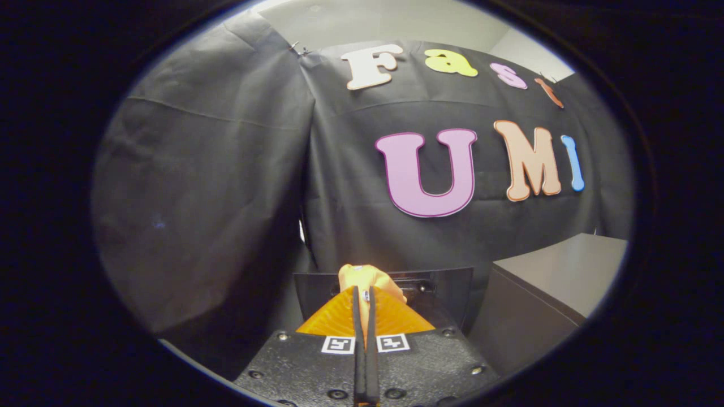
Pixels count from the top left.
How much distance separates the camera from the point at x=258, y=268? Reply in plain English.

The camera sees the point at x=258, y=268 at a depth of 328 millimetres.

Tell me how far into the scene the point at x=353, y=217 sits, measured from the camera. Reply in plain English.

The point at x=353, y=217 is at a depth of 558 millimetres.

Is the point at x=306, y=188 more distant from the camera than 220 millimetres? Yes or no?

yes

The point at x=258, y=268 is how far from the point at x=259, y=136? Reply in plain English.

In the real scene, the point at x=259, y=136 and the point at x=258, y=268 are separated by 339 millimetres, point to point.

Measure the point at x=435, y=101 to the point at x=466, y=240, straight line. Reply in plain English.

Measured in 3D, the distance from the point at x=435, y=101 to the point at x=466, y=240 is 511 millimetres.

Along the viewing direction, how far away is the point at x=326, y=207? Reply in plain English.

From the viewpoint of this photo, the point at x=326, y=207 is 536 millimetres away.

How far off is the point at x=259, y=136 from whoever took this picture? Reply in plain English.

The point at x=259, y=136 has a depth from the camera of 342 millimetres.

